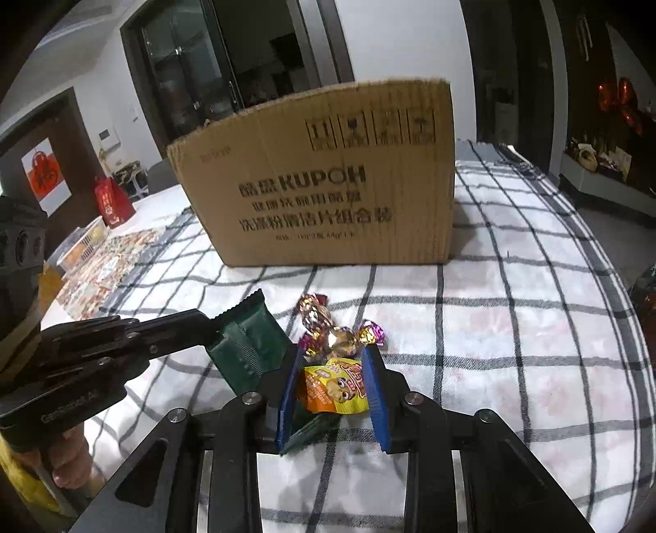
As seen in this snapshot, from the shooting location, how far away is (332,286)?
0.219 meters

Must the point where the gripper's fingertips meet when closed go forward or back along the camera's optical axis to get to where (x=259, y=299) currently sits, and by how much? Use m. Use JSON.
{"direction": "forward", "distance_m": 0.020}

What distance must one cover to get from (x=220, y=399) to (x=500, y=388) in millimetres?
193

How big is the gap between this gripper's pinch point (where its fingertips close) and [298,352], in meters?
0.024

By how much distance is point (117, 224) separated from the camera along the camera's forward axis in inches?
25.96

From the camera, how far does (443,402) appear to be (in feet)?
0.426

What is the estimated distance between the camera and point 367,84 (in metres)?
0.113

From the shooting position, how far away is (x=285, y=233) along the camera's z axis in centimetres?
21.5

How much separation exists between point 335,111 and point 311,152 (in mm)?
34

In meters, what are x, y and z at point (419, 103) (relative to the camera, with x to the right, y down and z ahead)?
(0.052, -0.106, 0.115)

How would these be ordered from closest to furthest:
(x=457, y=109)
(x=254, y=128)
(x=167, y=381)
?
(x=254, y=128)
(x=167, y=381)
(x=457, y=109)

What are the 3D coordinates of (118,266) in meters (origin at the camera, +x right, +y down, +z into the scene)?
(-0.452, -0.034, 0.394)

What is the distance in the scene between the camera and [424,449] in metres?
0.054

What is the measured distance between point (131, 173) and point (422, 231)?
2.350 metres

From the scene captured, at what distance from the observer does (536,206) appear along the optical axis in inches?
9.42

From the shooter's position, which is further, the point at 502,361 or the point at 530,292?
the point at 530,292

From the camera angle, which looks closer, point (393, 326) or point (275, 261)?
point (393, 326)

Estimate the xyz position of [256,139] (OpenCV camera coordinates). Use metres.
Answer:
(-0.053, -0.101, 0.152)

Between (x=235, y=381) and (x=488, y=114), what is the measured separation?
355.7 cm

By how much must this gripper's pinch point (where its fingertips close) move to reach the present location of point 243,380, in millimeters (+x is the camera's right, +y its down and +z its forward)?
(-53, 22, 6)

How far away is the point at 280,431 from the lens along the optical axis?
0.219 feet

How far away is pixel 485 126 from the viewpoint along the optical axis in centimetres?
226.4

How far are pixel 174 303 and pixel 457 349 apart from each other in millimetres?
288

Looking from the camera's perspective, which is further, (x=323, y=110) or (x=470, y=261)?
(x=470, y=261)

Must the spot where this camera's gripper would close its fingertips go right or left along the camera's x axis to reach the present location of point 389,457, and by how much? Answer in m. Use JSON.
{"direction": "right", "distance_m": 0.031}

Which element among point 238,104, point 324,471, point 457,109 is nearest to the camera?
point 324,471

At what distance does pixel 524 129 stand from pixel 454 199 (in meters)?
3.177
